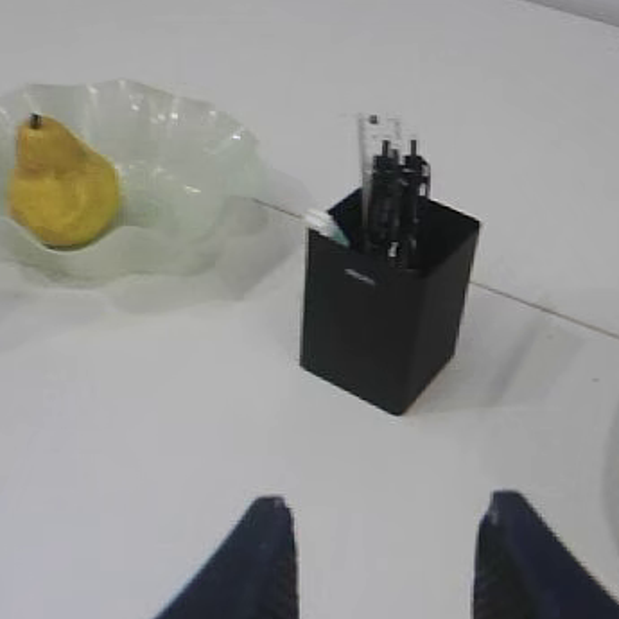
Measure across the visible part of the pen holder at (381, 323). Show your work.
Physical span ~ 9.4 cm
Edge pixels: (305, 285), (460, 317)
Apparent span = sqrt((460 - 305)**2 + (317 - 285)**2) = 158 px
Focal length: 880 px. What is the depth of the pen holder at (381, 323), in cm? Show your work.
Depth = focal length * physical span / apparent span = 880 * 9.4 / 158 = 52.4 cm
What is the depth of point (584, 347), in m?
0.584
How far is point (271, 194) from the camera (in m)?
0.685
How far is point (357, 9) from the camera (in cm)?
100.4
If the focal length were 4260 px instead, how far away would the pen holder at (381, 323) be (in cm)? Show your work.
Depth = focal length * physical span / apparent span = 4260 * 9.4 / 158 = 253.4 cm
